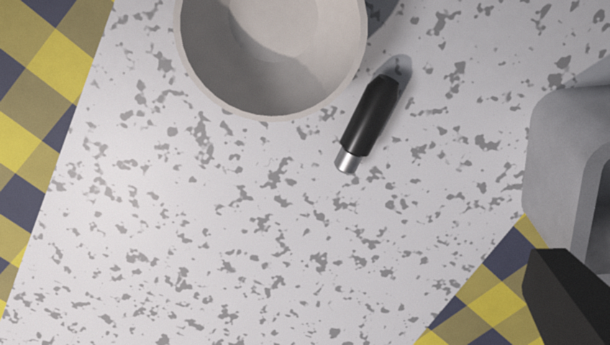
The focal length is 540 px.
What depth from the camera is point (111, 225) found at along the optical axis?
31.4 cm

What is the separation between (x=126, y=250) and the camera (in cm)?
32.2

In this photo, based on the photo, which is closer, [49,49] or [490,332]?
[49,49]

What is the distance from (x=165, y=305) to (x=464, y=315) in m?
0.192

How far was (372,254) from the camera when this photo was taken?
32.5cm

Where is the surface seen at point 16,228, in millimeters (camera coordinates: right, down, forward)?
(-168, 32, 316)

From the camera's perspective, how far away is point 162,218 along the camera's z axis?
31.2 cm

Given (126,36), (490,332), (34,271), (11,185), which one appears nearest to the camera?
(126,36)

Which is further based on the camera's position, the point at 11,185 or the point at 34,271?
the point at 34,271

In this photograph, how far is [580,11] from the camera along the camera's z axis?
259mm

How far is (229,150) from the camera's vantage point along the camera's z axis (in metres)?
0.292

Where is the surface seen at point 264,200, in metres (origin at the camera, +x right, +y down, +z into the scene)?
(-0.023, 0.016, 0.307)

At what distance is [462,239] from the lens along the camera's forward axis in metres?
0.321

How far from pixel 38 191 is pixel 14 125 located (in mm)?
40

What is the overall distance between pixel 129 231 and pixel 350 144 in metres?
0.141

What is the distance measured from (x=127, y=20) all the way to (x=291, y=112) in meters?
0.091

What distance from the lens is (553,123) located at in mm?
261
